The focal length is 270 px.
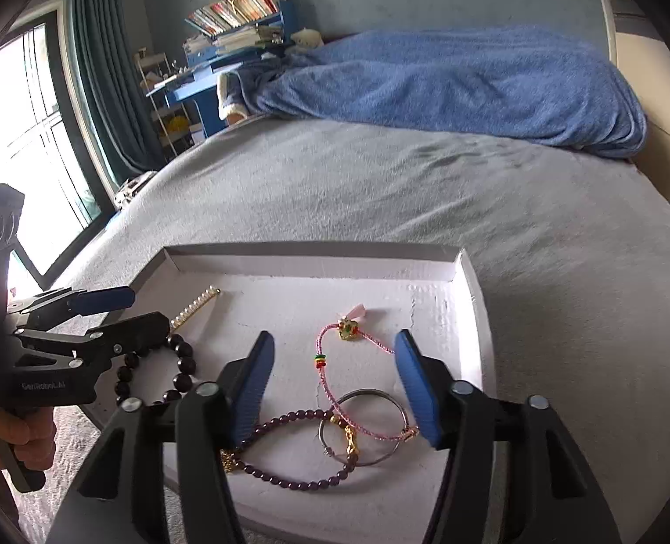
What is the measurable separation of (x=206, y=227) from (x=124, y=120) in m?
1.809

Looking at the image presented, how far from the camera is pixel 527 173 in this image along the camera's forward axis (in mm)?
342

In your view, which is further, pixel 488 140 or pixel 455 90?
pixel 455 90

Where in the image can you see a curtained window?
(37,128)

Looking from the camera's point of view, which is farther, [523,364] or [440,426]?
[523,364]

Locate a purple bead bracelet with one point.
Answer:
(287,422)

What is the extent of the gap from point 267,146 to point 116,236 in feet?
1.296

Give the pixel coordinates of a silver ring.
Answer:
(370, 393)

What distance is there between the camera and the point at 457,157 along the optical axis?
15.50 inches

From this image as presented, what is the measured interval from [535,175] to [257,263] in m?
0.439

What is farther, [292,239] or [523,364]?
[292,239]

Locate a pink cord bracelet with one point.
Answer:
(324, 382)

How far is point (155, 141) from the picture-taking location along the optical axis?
1.487 metres

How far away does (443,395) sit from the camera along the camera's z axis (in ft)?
0.237

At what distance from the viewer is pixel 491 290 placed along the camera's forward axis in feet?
0.643

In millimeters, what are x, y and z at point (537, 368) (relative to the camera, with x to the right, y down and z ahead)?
(138, 66, 137)

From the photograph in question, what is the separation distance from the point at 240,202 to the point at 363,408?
335 mm

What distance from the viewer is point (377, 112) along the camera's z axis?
0.641 metres

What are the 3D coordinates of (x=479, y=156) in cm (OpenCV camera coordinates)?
(25.6, -20.4, 39.9)

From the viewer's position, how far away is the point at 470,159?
0.390 metres

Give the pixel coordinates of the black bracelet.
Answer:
(181, 363)

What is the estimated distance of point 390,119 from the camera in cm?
63.6

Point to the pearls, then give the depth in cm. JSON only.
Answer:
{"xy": [195, 306], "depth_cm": 21.4}
